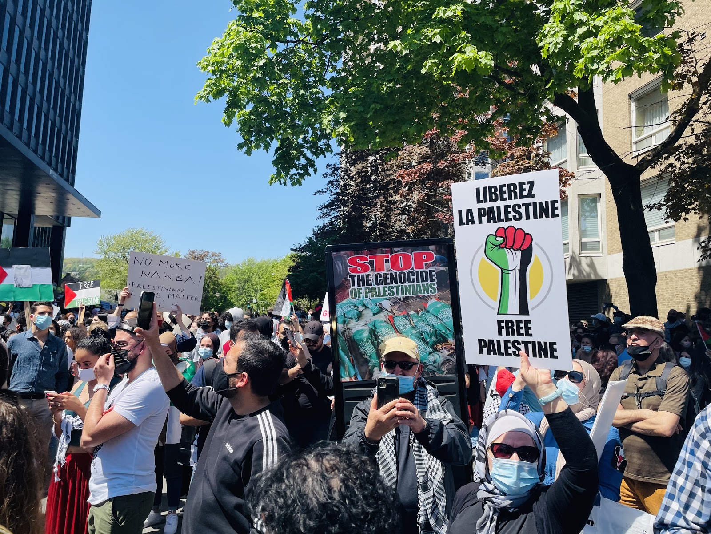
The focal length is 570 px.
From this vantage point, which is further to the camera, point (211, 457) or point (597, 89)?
point (597, 89)

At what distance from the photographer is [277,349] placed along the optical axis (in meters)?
3.29

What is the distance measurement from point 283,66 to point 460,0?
4290mm

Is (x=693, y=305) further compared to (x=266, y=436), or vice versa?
(x=693, y=305)

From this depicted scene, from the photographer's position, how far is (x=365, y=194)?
23562 mm

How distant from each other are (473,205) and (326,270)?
2.15m

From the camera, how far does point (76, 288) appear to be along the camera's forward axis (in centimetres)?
1568

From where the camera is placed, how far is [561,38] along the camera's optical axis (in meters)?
8.55

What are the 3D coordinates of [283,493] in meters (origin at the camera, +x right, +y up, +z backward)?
(-0.19, -0.59, -1.49)

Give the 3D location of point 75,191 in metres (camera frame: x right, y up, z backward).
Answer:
(-19.34, 5.24, -39.47)

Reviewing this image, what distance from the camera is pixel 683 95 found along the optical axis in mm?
15492

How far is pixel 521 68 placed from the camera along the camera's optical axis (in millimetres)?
10367

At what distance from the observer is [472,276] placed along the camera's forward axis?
2.98m

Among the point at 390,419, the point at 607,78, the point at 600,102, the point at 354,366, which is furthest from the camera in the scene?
the point at 600,102

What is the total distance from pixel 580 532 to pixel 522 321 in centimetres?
108

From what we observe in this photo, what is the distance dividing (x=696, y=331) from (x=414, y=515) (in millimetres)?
12293

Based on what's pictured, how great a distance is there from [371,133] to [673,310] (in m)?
7.93

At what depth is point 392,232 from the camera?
71.2 ft

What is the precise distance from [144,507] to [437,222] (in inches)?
742

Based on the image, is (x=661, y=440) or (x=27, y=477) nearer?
(x=27, y=477)

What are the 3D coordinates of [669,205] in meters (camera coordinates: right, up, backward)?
(7.02, 1.38, -12.77)

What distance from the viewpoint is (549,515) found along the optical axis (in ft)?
7.39

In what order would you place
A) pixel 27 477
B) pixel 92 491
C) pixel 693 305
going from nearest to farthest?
pixel 27 477 < pixel 92 491 < pixel 693 305
